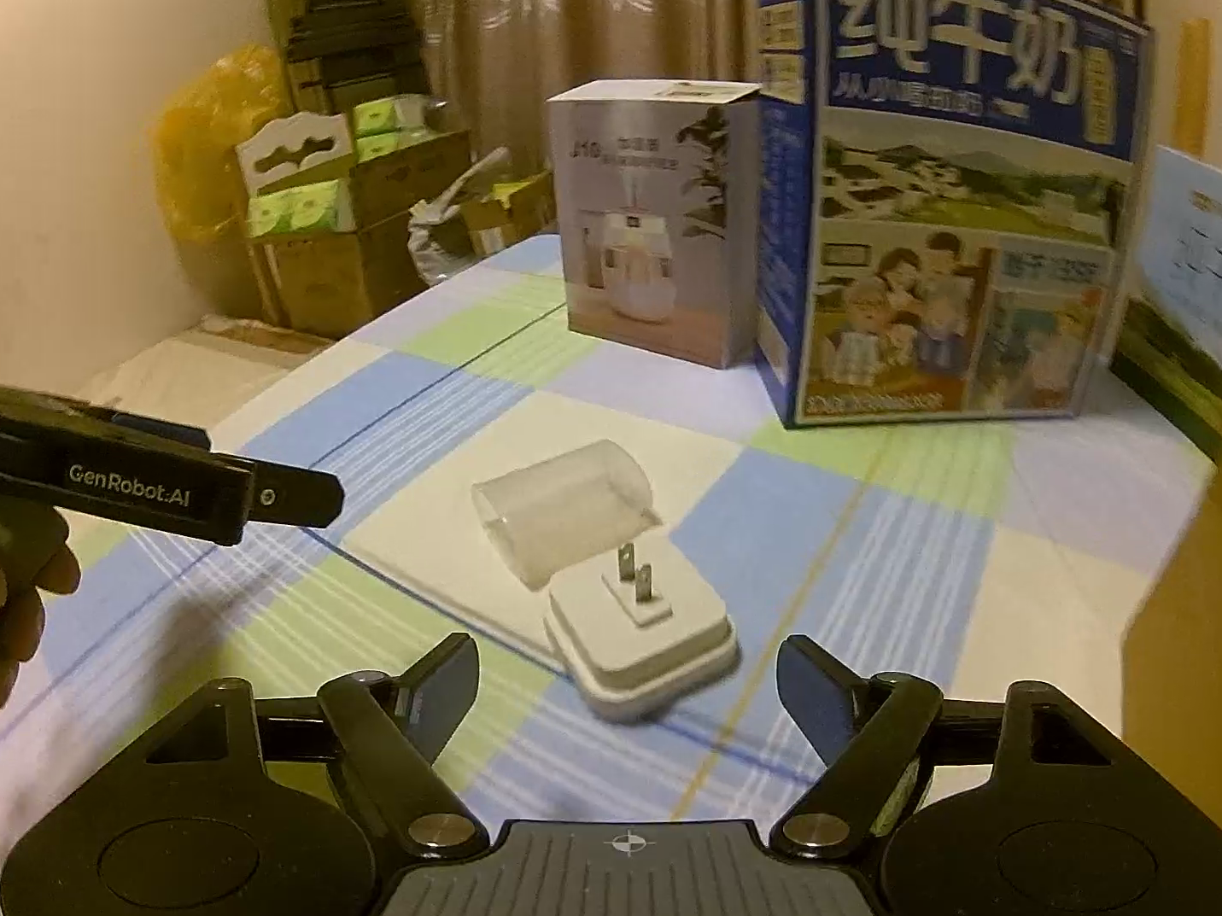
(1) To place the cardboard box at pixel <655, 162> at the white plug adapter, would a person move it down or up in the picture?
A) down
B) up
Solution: A)
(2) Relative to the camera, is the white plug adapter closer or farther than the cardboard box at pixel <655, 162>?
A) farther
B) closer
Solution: B)
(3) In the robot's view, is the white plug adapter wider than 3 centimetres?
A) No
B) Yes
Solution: B)
